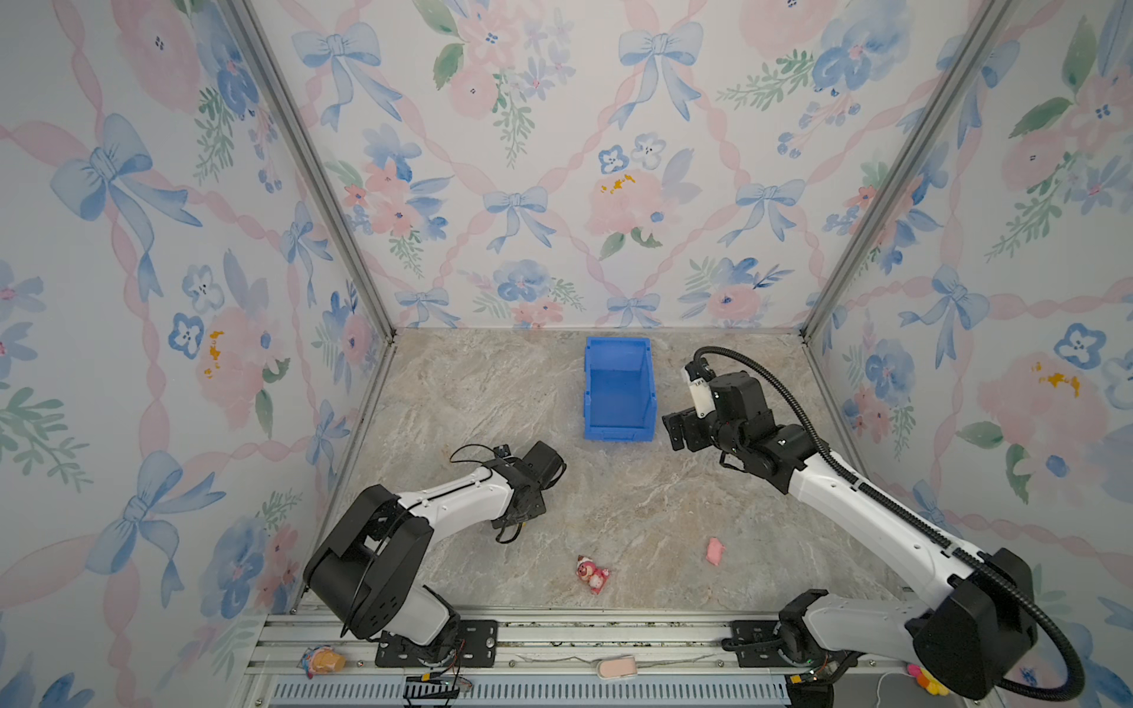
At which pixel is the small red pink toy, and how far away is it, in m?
(596, 577), 0.795 m
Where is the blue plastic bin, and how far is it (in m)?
(612, 364), 1.109 m
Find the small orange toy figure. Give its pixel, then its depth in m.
(323, 659), 0.714 m
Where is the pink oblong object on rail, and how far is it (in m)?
(617, 668), 0.713 m
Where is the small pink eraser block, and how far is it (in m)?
(715, 550), 0.837 m
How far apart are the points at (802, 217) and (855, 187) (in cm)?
10.9
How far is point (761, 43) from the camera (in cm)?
75.6
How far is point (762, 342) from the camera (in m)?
1.200
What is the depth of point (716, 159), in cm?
89.8
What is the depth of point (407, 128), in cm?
85.5
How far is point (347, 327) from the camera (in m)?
1.064
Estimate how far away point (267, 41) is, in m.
0.740
